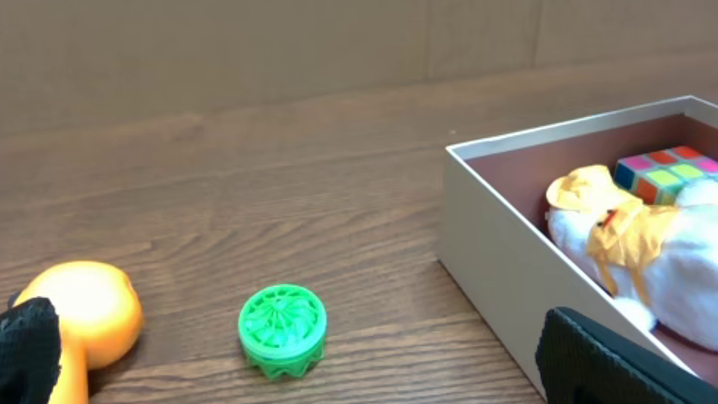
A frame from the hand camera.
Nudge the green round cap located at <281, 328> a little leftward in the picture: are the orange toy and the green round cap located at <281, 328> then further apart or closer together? Closer together.
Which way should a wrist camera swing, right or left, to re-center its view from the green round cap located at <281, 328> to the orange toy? Left.
